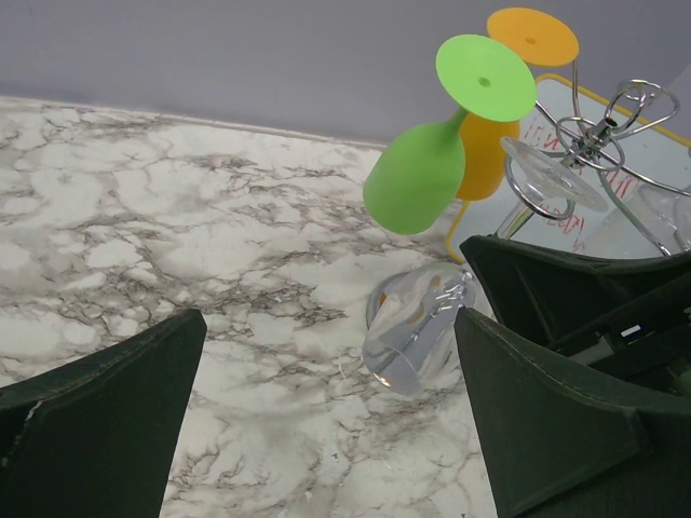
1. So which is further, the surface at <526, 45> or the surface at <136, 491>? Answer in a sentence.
Between the surface at <526, 45> and the surface at <136, 491>, the one lying at greater depth is the surface at <526, 45>.
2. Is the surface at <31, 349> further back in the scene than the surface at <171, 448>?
yes
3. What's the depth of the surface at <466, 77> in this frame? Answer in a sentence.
From the lens, the surface at <466, 77> is about 28.3 centimeters away.
